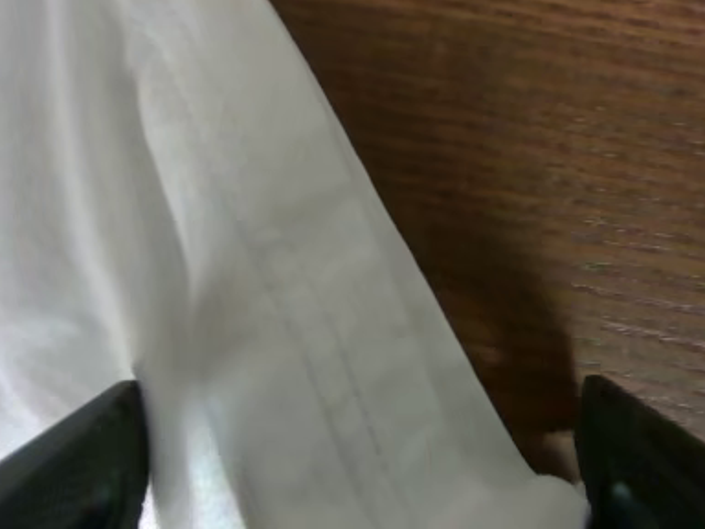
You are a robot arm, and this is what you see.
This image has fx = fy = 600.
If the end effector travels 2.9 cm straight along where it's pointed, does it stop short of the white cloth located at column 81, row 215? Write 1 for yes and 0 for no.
0
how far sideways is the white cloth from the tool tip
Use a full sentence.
The side-to-side move that centers the gripper on the white cloth is 4.7 cm to the left.
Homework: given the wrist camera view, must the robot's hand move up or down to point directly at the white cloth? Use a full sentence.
From the wrist cam's viewpoint, getting the tool on the white cloth means going up.
